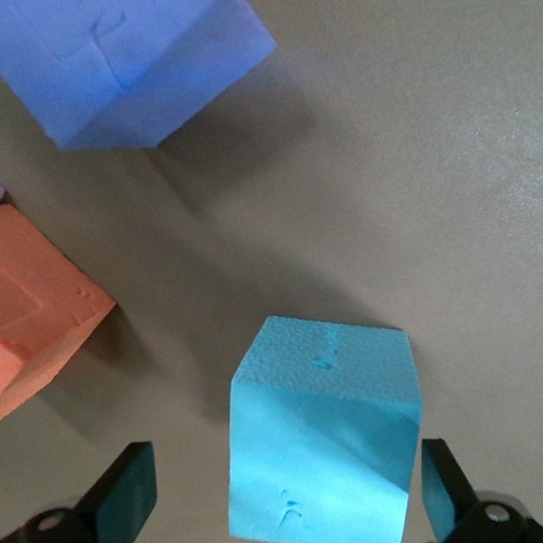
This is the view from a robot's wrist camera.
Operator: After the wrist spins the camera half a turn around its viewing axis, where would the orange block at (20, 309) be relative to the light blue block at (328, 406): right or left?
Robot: right
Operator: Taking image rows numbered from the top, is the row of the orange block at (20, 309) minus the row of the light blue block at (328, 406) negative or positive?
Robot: negative
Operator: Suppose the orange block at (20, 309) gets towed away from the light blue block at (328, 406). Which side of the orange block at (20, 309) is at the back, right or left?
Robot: right
